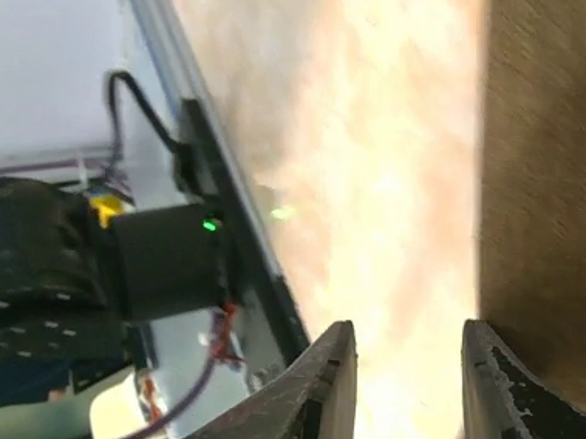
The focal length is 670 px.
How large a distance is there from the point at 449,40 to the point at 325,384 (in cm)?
10.9

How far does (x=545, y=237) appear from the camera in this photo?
0.429 feet

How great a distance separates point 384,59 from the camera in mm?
211

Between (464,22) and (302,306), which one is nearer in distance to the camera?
(464,22)

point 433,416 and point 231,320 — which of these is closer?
point 433,416

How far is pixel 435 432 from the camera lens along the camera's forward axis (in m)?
0.222

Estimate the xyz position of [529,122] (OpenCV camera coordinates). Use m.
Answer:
(0.048, -0.020, 0.131)

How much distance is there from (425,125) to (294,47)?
0.102 metres

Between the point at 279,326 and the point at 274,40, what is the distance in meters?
0.141

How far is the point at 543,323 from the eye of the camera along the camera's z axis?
13.4cm

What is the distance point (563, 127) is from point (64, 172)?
66.6 cm

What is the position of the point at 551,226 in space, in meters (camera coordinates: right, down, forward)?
(0.052, 0.001, 0.129)

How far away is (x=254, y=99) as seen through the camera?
1.117 feet

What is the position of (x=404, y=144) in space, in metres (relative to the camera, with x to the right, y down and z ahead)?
(0.035, -0.023, 0.208)

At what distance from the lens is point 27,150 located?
72.3 cm

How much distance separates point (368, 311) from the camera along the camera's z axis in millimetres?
256

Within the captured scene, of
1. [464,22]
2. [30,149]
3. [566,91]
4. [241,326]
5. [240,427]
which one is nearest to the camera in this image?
[240,427]

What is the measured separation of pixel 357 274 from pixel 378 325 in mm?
22

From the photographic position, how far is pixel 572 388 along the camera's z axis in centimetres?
12.8

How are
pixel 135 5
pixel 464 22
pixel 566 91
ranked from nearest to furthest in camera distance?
pixel 566 91 → pixel 464 22 → pixel 135 5

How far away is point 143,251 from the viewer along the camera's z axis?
0.373 metres

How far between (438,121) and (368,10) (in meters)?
0.050
